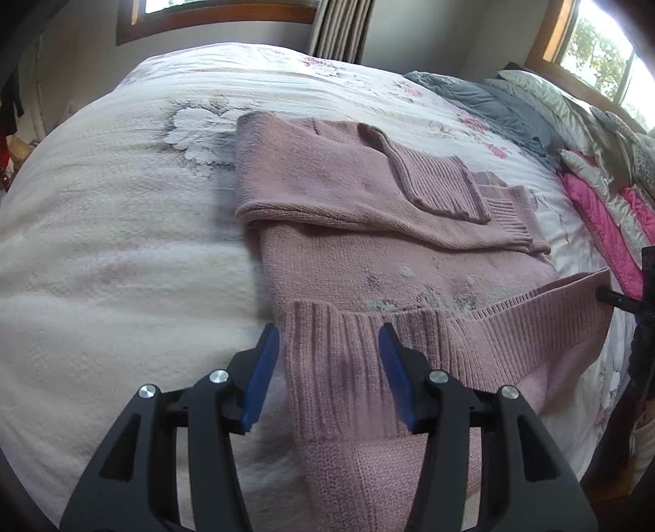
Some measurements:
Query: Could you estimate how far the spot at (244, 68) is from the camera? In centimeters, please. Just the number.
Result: 42.9
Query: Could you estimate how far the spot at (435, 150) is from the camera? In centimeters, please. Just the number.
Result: 40.9
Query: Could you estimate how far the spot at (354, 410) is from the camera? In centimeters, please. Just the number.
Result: 11.0
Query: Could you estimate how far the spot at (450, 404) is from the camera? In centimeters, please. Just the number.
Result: 6.2
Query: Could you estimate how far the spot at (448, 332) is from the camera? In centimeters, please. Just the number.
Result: 14.3
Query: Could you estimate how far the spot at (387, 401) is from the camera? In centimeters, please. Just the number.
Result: 11.6
